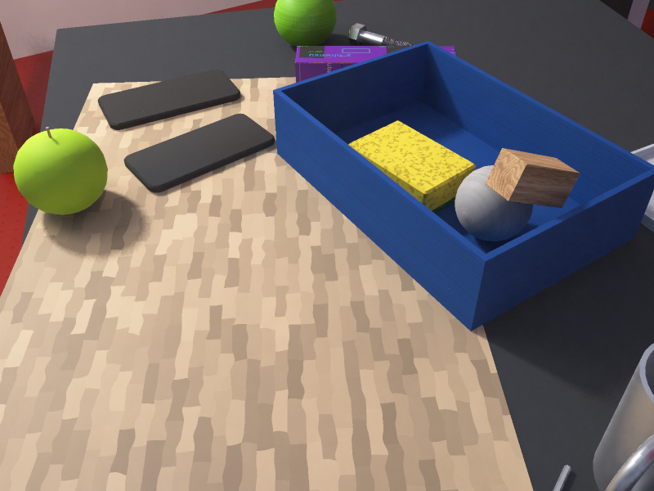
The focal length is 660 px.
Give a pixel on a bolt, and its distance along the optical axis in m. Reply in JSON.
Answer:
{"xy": [369, 38], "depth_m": 0.882}

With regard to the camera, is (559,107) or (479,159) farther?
(559,107)

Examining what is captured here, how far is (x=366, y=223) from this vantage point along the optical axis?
59.7cm

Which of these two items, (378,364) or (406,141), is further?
(406,141)

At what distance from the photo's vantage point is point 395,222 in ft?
1.815

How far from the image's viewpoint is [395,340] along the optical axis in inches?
20.16

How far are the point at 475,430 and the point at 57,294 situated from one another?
352 mm

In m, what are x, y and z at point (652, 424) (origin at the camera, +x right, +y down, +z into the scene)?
(0.175, 0.096, 0.356)

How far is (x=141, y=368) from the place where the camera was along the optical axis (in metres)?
0.494

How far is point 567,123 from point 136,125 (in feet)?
1.508

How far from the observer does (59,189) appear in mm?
585

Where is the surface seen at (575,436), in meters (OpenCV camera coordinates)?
(0.169, 0.130, 0.449)

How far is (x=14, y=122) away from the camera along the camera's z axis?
2.165 meters

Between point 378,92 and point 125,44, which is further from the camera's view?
point 125,44

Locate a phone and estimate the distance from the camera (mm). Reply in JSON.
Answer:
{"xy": [198, 152], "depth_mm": 694}

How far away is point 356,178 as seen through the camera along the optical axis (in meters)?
0.581

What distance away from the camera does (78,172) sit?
58.9 cm

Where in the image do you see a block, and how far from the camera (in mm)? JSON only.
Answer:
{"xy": [531, 178], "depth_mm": 509}

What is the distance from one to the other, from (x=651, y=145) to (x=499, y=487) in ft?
1.449

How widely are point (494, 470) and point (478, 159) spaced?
355 mm
